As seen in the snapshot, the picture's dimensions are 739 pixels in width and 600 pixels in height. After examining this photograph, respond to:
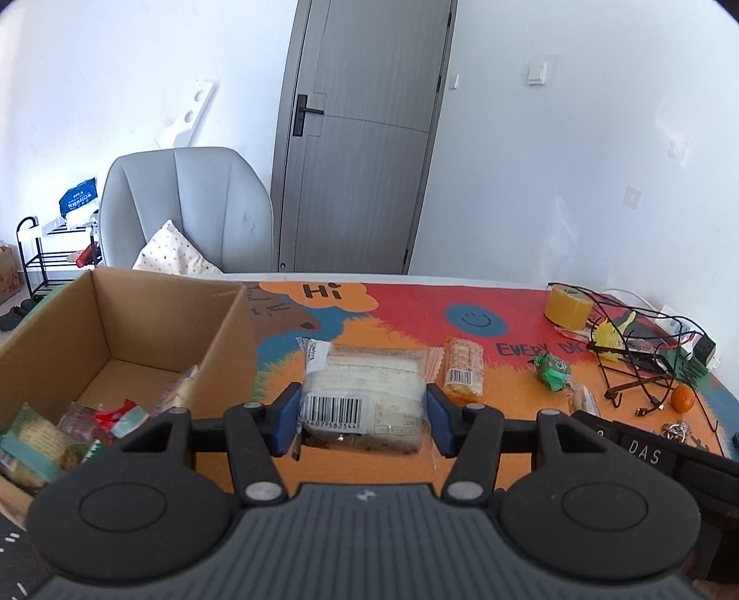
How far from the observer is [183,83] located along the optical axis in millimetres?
1265

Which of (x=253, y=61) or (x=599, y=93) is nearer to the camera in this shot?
(x=599, y=93)

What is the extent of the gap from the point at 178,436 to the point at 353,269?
1.98 meters

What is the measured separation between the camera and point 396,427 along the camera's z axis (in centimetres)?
12.3

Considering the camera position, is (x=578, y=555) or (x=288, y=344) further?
(x=288, y=344)

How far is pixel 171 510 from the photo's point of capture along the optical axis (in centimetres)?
4.8

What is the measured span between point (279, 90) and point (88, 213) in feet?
3.93

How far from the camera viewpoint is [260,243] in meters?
0.84

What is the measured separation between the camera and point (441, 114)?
5.338 ft

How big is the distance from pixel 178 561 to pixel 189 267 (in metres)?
0.82

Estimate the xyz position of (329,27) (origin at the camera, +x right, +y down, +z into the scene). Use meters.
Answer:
(-0.174, -1.421, 1.294)

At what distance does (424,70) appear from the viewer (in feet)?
4.97

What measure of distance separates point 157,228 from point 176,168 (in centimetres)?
16.5

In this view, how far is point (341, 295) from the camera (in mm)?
462

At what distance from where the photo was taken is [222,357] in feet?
0.60

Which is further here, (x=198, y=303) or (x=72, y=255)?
(x=72, y=255)

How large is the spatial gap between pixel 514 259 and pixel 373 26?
1386 millimetres

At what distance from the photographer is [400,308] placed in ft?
1.49

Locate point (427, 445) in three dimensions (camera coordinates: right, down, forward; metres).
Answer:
(0.024, 0.052, 0.123)

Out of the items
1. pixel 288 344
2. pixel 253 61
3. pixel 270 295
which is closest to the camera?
pixel 288 344

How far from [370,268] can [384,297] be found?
5.268ft

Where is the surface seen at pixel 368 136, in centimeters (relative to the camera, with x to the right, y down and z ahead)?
(2.2, -91.0, 165.4)

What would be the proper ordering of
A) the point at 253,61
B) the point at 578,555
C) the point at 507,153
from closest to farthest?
the point at 578,555 < the point at 507,153 < the point at 253,61
